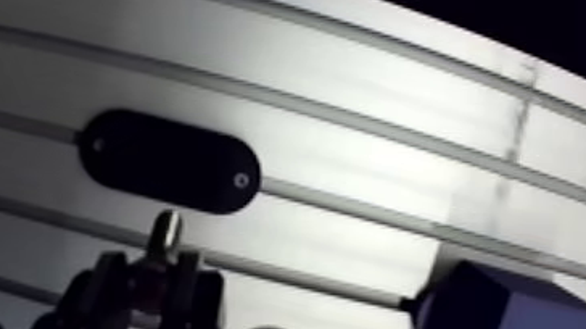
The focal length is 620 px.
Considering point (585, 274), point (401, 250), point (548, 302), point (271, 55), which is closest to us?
point (548, 302)

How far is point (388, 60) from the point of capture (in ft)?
1.174

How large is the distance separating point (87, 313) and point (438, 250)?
0.280 m

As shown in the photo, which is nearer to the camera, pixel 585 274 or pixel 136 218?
pixel 136 218

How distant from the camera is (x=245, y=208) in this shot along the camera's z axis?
35.5 cm

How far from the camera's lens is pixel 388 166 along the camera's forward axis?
0.365m

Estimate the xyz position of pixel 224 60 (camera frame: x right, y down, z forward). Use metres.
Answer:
(-0.038, -0.059, 0.346)

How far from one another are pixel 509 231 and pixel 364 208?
9.8 centimetres

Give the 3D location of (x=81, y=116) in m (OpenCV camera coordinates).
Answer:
(-0.121, -0.029, 0.340)

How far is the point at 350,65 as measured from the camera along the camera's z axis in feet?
1.166

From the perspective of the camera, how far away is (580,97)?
0.376m

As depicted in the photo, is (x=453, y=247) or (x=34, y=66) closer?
(x=34, y=66)

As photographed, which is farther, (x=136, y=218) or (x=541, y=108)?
(x=541, y=108)

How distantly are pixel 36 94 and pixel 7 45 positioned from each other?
0.035 meters

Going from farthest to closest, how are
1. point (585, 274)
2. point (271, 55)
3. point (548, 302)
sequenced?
point (585, 274), point (271, 55), point (548, 302)

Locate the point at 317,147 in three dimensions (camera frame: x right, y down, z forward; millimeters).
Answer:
(14, -10, 359)

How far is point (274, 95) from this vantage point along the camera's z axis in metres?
0.358

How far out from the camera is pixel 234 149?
13.53 inches

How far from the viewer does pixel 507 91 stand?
0.376m

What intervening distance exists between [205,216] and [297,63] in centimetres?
10.3

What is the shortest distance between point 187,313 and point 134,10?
24.6 centimetres

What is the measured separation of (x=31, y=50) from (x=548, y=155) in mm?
325

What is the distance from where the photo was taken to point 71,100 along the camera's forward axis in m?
0.338
